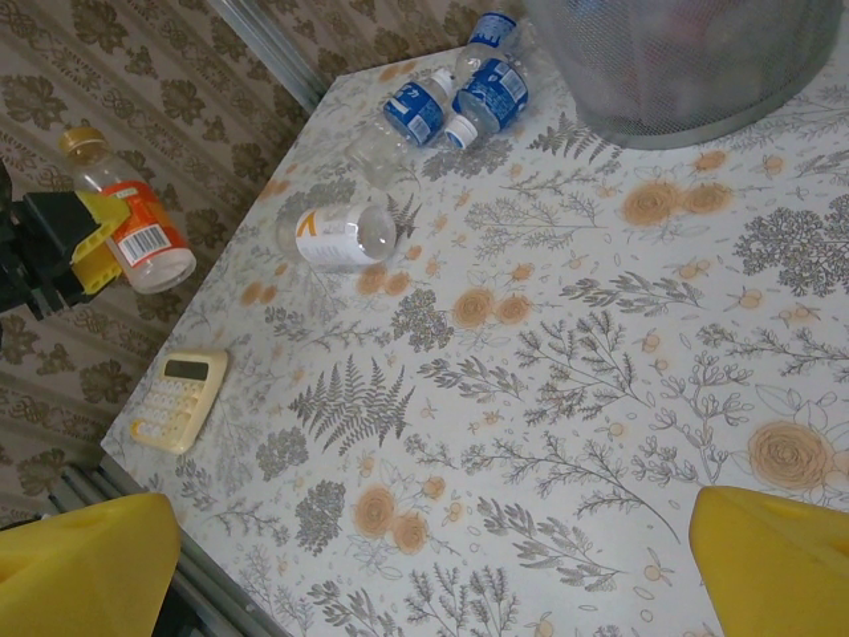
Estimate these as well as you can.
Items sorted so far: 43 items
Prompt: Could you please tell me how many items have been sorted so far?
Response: 43 items

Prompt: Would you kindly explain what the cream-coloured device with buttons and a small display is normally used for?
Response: It is normally used for doing arithmetic calculations.

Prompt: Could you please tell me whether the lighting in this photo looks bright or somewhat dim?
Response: Somewhat dim

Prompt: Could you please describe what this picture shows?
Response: A table with a floral-patterned covering holds several plastic bottles, a calculator and a grey mesh bin, while a black and yellow gripper at the left holds a bottle with an orange label.

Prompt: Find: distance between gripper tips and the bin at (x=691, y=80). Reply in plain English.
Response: Measured at the fingertips, my distance to the bin at (x=691, y=80) is 406 millimeters.

